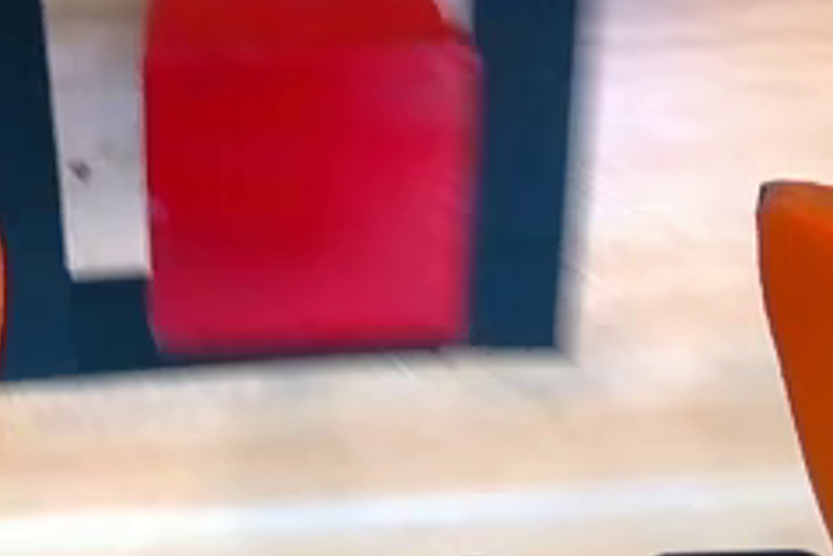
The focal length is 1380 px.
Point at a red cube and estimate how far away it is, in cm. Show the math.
Position in the image: (313, 89)
Edge pixels: (145, 159), (474, 159)
Span in the image = 474 − 145 = 329 px
Actual span ≈ 4.1 cm
Depth = focal length × actual span ÷ span in the image = 1380 × 4.1 ÷ 329 = 17.2 cm
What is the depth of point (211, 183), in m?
0.170
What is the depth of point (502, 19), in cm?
20.8
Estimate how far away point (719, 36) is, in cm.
21.1
